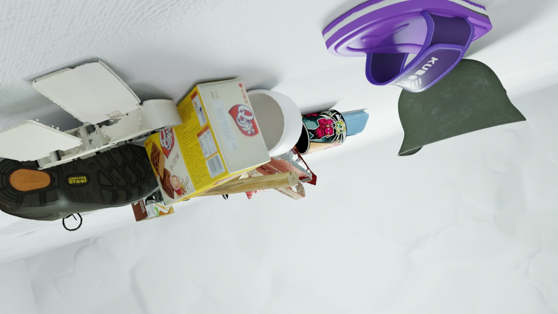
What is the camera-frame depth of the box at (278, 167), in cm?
77.9
